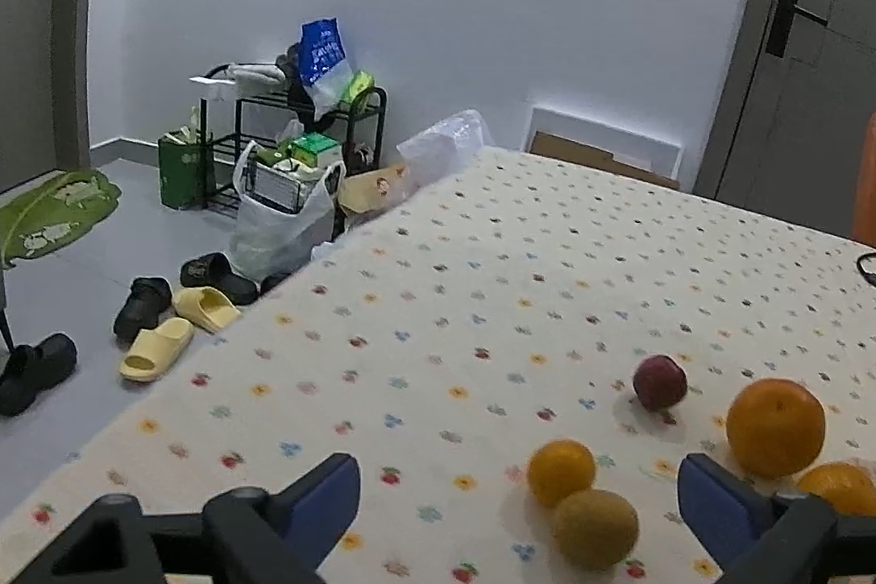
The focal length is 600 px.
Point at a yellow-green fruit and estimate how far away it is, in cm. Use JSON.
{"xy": [593, 526], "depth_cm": 17.6}
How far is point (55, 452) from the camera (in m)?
0.941
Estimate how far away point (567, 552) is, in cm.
18.0
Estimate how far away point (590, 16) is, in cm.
154.5
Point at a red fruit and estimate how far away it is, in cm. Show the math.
Position in the image: (660, 384)
Edge pixels: (647, 358), (671, 406)
Apparent size = √((671 - 647)² + (406 - 358)²) = 54 px
Physical size ≈ 2.3 cm
Depth = focal length · physical size / apparent size = 600 · 2.3 / 54 = 25.6 cm
